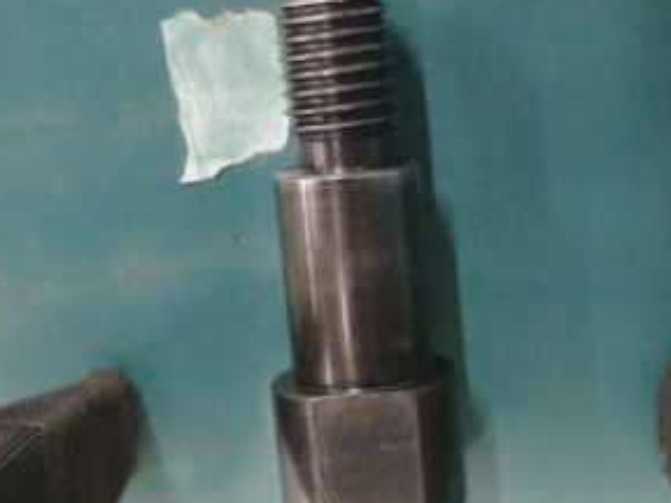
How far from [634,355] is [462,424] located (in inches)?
0.83

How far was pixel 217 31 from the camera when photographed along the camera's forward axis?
16.3cm

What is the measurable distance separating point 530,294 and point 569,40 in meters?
0.028

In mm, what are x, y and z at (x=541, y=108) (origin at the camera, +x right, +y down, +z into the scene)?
(22, -15, 163)

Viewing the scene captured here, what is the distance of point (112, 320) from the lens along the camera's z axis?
170mm

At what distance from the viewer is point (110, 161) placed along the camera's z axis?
166 millimetres

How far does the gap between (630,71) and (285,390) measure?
0.164ft

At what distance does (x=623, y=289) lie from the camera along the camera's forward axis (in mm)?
167

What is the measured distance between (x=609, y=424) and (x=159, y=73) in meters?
0.063

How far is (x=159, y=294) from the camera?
0.169m

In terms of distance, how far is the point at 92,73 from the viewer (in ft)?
0.539

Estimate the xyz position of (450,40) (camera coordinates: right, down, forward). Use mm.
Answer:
(12, -22, 162)

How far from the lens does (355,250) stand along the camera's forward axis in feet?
0.506

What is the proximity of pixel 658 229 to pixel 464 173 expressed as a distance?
22 millimetres

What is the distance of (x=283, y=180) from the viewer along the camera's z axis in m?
0.157

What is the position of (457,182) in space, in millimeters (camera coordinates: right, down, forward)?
(13, -7, 165)

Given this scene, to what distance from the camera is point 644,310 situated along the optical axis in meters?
0.167
